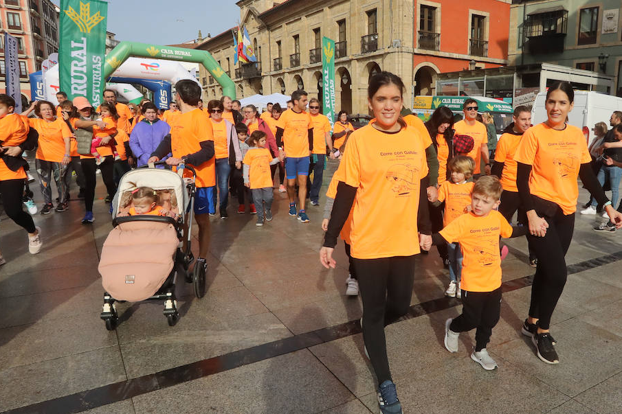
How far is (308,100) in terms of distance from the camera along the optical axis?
9.07 meters

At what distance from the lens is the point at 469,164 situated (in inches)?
163

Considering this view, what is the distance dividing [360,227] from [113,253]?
6.88 feet

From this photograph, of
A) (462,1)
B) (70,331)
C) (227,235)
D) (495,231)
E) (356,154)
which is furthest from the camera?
(462,1)

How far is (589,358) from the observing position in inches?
124

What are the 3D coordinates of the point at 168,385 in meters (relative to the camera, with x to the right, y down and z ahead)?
(-0.90, 1.14, 3.12)

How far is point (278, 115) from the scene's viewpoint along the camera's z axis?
11.5 meters

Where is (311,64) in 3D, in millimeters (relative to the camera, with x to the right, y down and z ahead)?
(141, -9974, 33546)

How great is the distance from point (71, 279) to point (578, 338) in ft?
16.3

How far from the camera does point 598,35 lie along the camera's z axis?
2554cm

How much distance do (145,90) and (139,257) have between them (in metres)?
30.7

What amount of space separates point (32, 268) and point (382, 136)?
4760mm

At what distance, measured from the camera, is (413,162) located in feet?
8.63

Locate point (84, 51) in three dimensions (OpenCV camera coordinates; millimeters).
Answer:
(-5426, -3762, 12397)

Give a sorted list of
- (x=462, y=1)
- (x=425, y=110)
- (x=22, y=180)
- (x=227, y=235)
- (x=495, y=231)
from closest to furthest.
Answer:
(x=495, y=231) → (x=22, y=180) → (x=227, y=235) → (x=425, y=110) → (x=462, y=1)

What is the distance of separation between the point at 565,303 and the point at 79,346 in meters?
4.15

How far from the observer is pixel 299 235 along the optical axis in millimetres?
7116

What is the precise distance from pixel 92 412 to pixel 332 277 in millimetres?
2802

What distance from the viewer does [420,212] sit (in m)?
2.80

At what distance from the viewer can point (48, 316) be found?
4.33 meters

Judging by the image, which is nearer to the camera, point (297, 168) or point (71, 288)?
point (71, 288)

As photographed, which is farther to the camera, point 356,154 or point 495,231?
point 495,231

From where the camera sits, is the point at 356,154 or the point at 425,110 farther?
the point at 425,110
